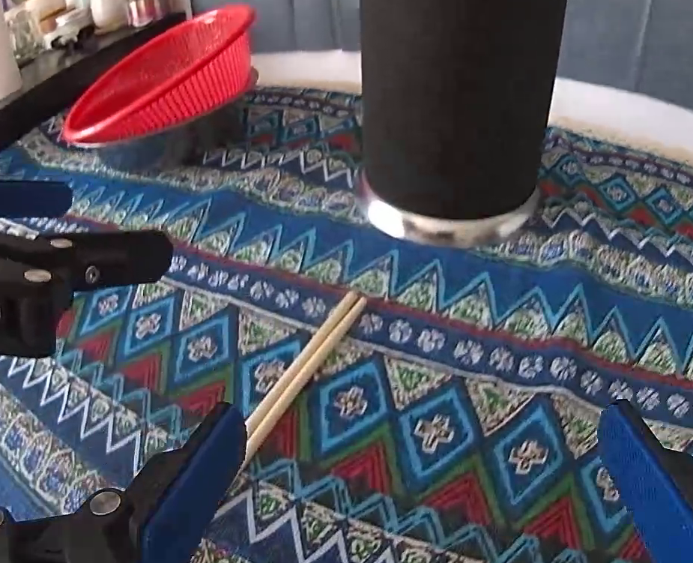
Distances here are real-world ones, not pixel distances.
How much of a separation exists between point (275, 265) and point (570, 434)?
163 mm

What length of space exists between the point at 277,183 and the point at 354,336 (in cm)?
13.4

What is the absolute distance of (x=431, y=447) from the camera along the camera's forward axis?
161 millimetres

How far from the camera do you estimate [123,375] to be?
0.197 metres

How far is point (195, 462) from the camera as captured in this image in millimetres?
84

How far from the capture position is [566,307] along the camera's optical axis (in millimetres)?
197

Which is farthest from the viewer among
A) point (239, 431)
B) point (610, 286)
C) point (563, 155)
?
point (563, 155)

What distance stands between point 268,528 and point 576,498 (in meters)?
0.110

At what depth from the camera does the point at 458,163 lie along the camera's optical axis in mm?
219

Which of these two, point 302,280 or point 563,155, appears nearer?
point 302,280

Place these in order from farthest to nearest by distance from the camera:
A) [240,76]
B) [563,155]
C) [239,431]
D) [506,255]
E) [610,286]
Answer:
[240,76], [563,155], [506,255], [610,286], [239,431]

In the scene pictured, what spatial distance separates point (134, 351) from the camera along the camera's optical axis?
0.676 ft

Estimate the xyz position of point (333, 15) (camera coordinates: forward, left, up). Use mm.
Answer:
(485, 26, 316)

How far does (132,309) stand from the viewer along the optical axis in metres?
0.226

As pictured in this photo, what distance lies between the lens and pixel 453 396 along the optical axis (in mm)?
176

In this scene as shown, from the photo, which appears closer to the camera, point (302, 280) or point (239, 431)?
point (239, 431)

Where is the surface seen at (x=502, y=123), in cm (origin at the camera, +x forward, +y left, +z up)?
(20.2, -7.3, 7.6)

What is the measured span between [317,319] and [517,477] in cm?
11.2

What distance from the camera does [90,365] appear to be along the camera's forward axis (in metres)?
0.201

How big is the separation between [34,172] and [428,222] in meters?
0.385

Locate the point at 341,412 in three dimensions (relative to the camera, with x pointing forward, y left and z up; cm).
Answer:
(17.6, 0.3, -5.1)

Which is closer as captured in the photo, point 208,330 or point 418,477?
point 418,477

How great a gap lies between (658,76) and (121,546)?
21.03 inches
